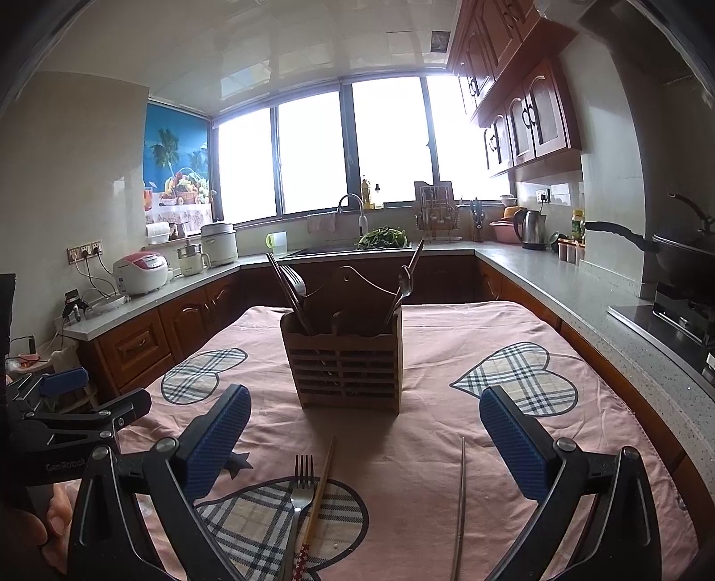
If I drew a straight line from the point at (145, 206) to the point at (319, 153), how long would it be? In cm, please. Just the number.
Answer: 148.6
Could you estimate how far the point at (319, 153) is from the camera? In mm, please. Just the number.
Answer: 2083
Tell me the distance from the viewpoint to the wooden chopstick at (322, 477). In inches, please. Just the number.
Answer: 9.7
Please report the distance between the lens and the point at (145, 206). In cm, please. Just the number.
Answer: 143.4
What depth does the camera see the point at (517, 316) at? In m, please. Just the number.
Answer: 0.591
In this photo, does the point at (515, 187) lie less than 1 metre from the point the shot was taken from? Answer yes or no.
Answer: no
